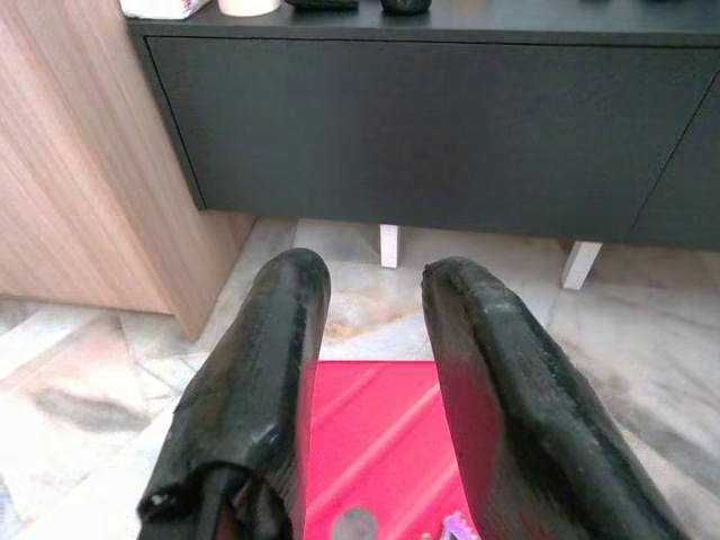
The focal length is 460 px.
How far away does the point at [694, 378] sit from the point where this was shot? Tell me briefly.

Maybe 83.5 centimeters.

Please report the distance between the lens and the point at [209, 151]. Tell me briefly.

Maybe 77.7 centimeters.

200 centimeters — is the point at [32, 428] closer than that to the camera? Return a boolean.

true

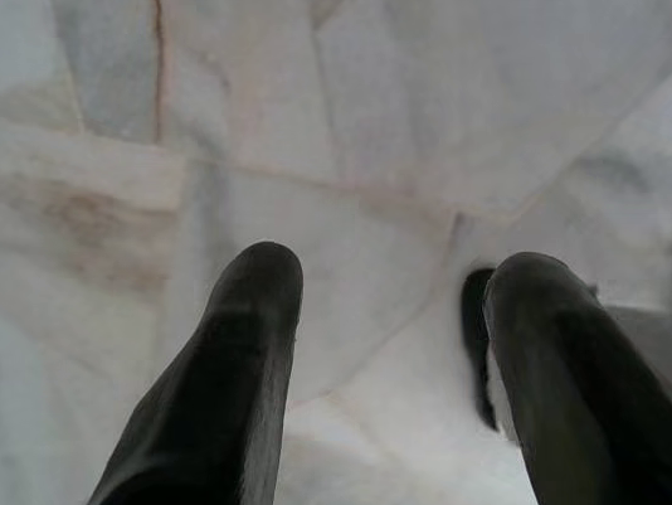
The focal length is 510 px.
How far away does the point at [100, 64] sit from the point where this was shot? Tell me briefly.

Maybe 67.2 centimeters.

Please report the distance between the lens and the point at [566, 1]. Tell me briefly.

Maybe 57.9 centimeters.

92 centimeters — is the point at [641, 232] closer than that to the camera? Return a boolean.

true

